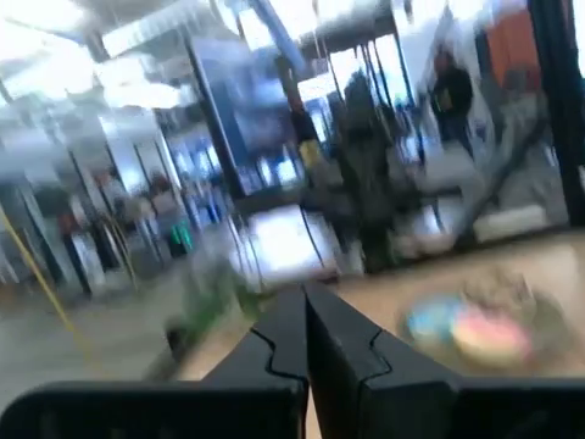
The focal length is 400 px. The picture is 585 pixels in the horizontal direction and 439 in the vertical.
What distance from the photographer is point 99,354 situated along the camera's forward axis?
9.666 ft

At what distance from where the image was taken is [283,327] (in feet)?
0.250

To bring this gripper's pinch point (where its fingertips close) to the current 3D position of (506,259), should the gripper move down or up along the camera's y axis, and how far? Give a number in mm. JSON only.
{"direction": "down", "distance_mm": 53}

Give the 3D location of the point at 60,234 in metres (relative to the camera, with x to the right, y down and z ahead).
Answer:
(-2.568, 0.169, 4.154)

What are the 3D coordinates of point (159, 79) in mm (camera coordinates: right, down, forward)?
(-1383, -1442, 3989)

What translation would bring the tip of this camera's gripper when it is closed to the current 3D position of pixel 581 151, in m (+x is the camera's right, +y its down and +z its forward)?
(0.494, -0.136, 0.605)

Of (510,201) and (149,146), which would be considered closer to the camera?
(510,201)

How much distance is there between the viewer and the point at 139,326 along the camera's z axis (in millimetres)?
3274

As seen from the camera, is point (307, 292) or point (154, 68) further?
point (154, 68)

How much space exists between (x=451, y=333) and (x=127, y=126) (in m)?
4.181

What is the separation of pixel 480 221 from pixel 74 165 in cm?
427.5

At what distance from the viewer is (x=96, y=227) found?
4.155 m

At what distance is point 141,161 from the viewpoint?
4.086 metres

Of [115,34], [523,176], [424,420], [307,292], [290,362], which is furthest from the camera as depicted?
[115,34]

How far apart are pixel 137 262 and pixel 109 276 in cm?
36.5

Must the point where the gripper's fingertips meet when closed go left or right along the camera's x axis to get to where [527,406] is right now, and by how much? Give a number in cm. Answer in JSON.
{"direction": "right", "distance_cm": 1.9}

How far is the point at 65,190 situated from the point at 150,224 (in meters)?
1.007

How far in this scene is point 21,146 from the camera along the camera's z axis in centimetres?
401.5

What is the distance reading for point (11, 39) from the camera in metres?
3.788

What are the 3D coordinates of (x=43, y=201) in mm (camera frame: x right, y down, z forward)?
(-2732, -194, 4101)

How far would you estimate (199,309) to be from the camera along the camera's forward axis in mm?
744

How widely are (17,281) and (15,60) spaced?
2.434 meters

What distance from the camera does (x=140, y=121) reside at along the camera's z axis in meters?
4.042

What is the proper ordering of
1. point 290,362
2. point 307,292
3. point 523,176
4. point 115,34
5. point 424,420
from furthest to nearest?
point 115,34, point 523,176, point 307,292, point 290,362, point 424,420

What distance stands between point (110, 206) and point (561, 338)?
14.137 ft

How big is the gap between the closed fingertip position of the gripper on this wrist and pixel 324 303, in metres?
0.021
